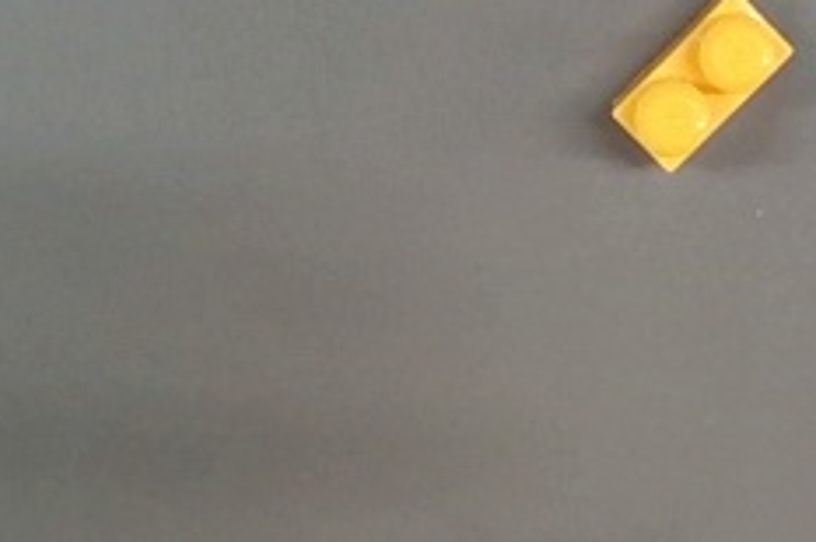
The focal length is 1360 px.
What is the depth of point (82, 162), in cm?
53.0
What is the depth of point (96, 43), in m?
0.517
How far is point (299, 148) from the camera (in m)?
0.529
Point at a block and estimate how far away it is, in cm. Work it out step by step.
Location: (730, 47)
Edges: (639, 140), (761, 19)
Size in the image = √((761 − 639)² + (140 − 19)²) = 172 px
Physical size ≈ 6.1 cm
Depth = focal length × physical size / size in the image = 1360 × 6.1 / 172 = 48.2 cm
